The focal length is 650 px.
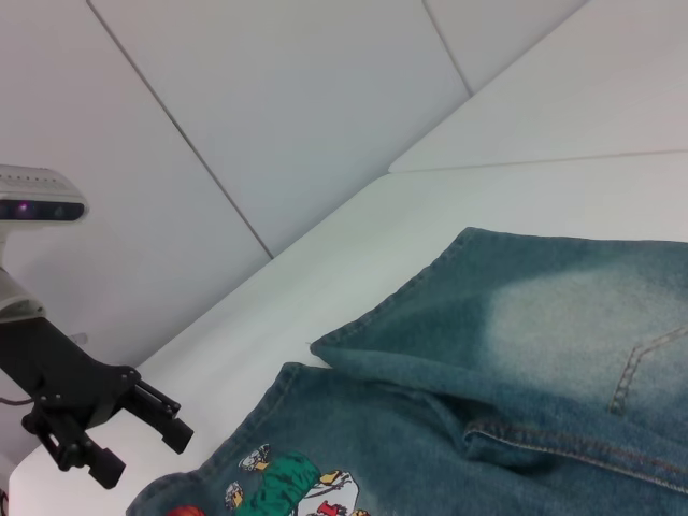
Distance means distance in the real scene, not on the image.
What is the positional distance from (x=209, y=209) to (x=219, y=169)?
5.3 centimetres

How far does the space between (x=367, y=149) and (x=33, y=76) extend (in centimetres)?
42.5

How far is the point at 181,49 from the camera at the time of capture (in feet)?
2.632

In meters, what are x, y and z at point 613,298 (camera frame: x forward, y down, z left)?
(0.390, 0.022, -0.157)

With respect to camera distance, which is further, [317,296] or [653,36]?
[653,36]

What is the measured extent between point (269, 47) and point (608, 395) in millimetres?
662

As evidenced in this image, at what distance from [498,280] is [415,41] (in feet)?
1.839

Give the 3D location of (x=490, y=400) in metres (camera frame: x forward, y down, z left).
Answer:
(0.330, 0.071, -0.071)

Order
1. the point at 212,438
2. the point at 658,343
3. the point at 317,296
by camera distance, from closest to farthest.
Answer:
the point at 658,343, the point at 212,438, the point at 317,296

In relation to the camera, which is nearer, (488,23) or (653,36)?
(653,36)

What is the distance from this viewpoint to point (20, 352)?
46.1cm

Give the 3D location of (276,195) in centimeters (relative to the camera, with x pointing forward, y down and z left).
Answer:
(87.8, -8.9, 9.9)

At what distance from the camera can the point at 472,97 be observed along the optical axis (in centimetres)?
98.2

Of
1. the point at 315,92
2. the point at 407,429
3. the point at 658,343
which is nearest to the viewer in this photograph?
the point at 658,343

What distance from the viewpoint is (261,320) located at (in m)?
0.701

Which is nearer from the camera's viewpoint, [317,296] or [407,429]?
[407,429]

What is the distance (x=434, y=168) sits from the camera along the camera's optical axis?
2.644ft

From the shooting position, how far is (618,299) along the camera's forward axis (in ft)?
1.269

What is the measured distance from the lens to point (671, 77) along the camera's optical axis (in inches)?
25.04

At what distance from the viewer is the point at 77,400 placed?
0.443 m

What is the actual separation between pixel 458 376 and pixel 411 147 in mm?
634

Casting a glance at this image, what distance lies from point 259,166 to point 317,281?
229 mm

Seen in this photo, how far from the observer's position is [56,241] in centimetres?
76.5
